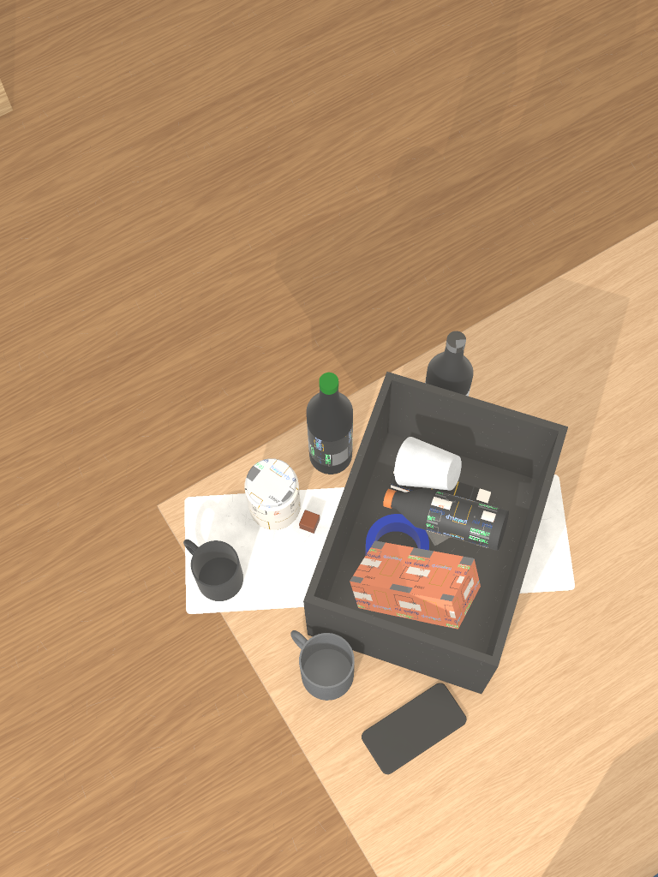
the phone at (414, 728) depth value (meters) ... 1.87
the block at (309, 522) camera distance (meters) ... 1.98
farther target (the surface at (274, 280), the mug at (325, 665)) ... surface at (274, 280)
